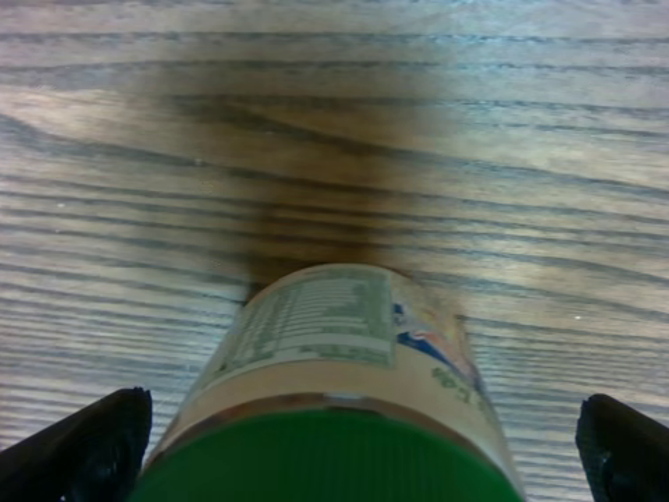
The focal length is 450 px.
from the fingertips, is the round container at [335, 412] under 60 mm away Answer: yes
